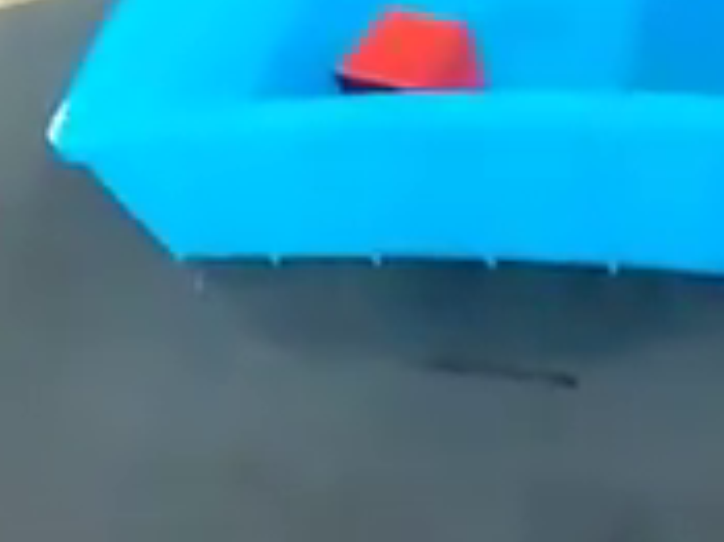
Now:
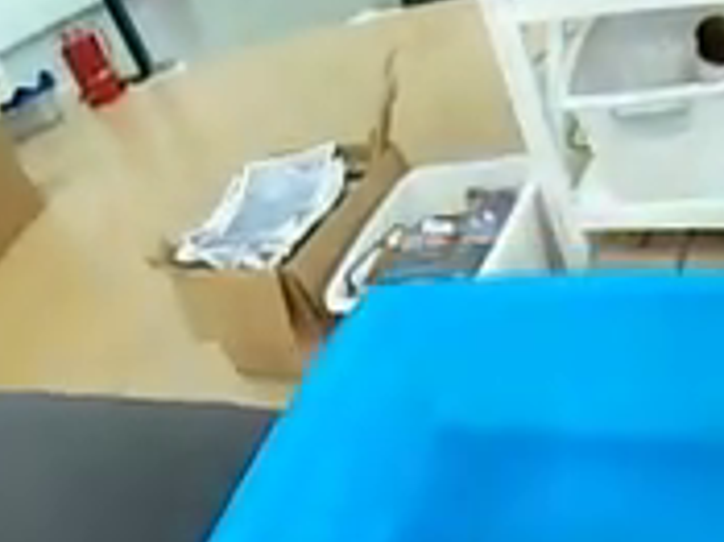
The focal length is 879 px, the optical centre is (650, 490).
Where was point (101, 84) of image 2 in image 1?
out of view
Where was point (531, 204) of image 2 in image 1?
out of view
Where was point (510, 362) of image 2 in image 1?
out of view
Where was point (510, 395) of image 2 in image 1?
out of view
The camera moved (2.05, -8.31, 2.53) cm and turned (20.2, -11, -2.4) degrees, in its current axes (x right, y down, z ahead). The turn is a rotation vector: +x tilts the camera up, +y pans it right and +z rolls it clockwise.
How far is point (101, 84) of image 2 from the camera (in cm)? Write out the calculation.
Same point in image 1: out of view, so can't triangulate
Depth by eye ≈ 296.9 cm
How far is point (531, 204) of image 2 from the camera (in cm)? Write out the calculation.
Same point in image 1: out of view, so can't triangulate
Depth by eye ≈ 145.2 cm
